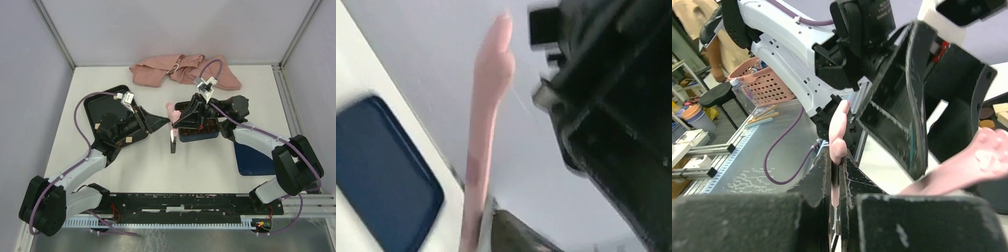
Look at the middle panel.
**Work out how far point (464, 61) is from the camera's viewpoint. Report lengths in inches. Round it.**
31 in

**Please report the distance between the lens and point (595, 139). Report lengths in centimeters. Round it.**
21 cm

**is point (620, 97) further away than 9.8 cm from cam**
yep

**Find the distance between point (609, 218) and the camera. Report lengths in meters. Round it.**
0.85 m

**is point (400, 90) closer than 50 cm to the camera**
nope

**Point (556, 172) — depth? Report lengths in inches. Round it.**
33 in

